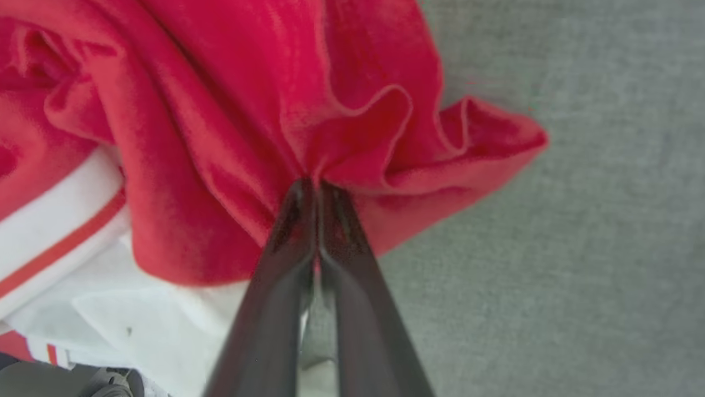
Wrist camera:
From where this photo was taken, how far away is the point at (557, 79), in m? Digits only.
0.095

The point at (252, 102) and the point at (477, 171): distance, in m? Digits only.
0.058

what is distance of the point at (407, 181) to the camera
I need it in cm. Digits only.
10.0

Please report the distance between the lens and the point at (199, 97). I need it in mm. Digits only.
95

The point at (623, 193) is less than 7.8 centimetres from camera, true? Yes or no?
No

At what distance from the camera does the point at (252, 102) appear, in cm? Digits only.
9.8

